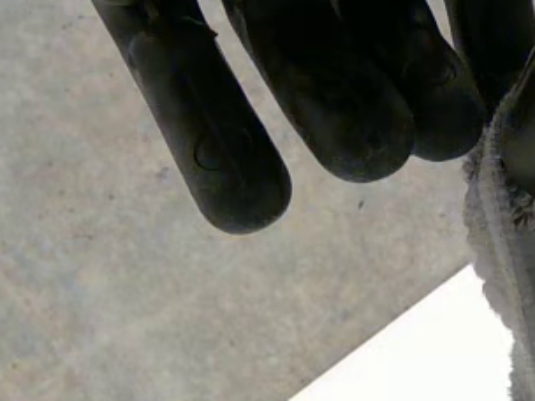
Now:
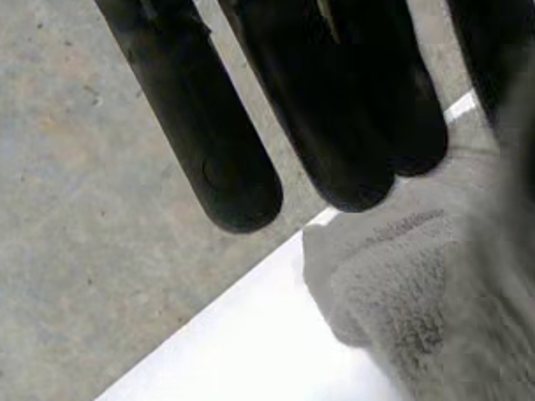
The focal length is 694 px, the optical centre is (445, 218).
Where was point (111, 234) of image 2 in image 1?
[252, 304]
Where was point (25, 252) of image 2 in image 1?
[183, 316]
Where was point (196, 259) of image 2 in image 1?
[319, 328]
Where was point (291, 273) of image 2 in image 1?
[405, 353]
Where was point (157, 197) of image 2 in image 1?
[292, 274]
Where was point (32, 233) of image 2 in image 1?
[190, 300]
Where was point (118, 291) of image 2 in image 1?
[254, 353]
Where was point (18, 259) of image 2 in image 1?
[177, 321]
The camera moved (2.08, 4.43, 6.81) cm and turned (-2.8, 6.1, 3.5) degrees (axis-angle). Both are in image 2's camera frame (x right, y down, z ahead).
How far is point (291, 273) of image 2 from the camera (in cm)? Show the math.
In image 1: (405, 353)
Lens distortion: small
Without the rotation = (405, 353) rotated by (2.8, -6.1, -3.5) degrees = (338, 324)
Parallax in y = 324 - 273 = 51 px
Pixels from centre = 324 - 218 = 106 px
Depth = (focal length * move down - pixels from centre * move ahead) / parallax = (694 * 4.43 - 106 * 6.81) / 51 = (3074.42 - 721.86) / 51 = 2352.56 / 51 = 46.1 cm
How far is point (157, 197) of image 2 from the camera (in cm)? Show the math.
In image 1: (292, 274)
Lens distortion: small
Without the rotation = (292, 274) rotated by (2.8, -6.1, -3.5) degrees = (216, 253)
Parallax in x = 216 - 157 = 59 px
Pixels from centre = 216 - 445 = -229 px
Depth = (focal length * move right - pixels from centre * move ahead) / parallax = (694 * 2.08 - (-229) * 6.81) / 59 = (1443.52 - (-1559.49)) / 59 = 3003.01 / 59 = 50.9 cm
